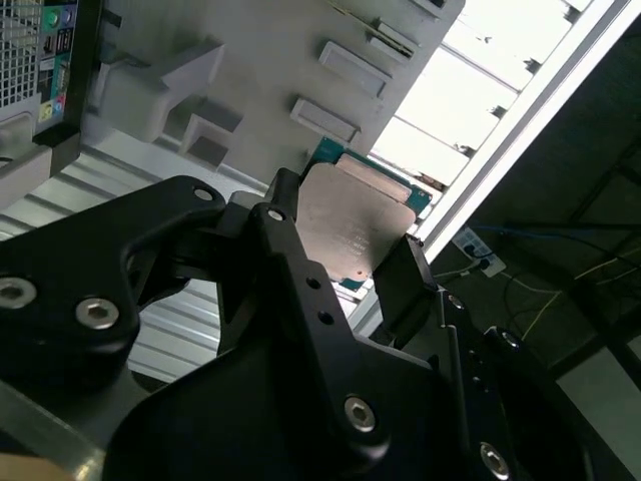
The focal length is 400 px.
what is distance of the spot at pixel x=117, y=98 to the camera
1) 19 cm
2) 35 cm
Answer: 1
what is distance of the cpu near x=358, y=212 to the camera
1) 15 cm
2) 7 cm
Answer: 1
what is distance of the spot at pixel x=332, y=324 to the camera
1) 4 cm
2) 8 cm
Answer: 2
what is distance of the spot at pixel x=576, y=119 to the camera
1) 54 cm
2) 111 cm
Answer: 2
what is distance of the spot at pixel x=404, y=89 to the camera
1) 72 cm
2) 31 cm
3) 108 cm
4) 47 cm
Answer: 2
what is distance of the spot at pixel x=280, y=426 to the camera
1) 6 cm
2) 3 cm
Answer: 1
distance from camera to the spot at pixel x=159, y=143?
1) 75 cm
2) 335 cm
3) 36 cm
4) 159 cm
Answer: 3
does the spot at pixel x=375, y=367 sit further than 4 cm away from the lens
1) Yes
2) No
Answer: 1
